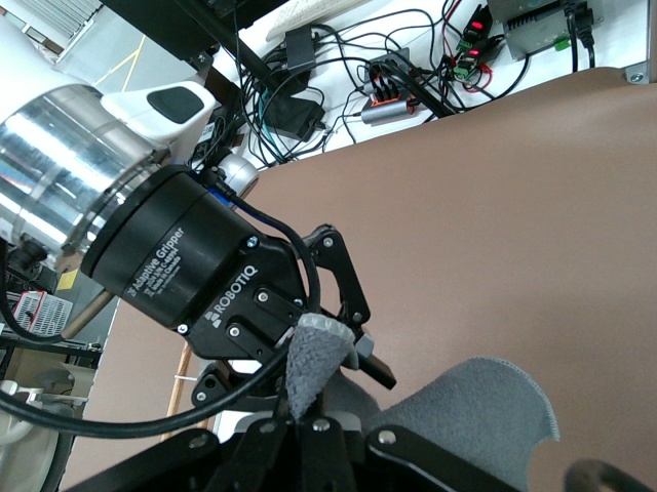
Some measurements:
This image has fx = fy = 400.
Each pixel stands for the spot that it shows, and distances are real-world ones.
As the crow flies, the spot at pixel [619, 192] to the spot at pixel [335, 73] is 0.62 m.
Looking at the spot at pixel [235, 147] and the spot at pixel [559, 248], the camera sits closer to the spot at pixel [559, 248].
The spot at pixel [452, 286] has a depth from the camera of 0.53 m.
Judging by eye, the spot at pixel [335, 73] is 0.87 m from the camera.
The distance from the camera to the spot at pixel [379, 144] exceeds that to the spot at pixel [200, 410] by 0.54 m.
